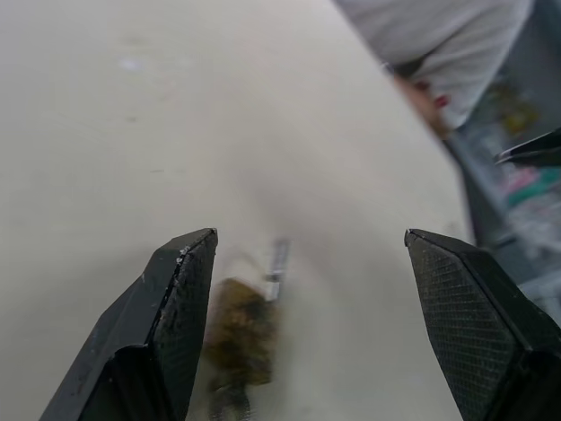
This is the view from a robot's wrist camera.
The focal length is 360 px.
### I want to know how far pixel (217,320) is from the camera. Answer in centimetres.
9.8 centimetres

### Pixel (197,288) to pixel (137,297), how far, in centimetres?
1.7 centimetres

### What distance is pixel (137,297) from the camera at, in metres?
0.065 metres

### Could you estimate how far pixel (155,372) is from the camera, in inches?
2.4 inches

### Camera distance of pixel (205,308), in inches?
3.6 inches

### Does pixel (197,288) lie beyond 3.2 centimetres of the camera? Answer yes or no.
yes

